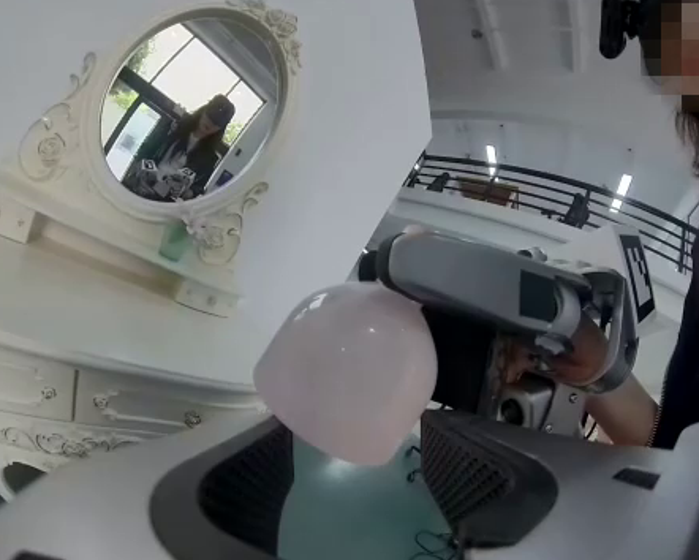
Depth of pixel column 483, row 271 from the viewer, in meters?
0.091m
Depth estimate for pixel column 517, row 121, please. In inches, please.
132.2in
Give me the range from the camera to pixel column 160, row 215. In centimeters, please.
52.5cm
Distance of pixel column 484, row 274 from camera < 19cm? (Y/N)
Y
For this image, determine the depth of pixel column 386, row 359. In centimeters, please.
8.1cm
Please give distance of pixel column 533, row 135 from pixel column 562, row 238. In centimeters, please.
310.5cm
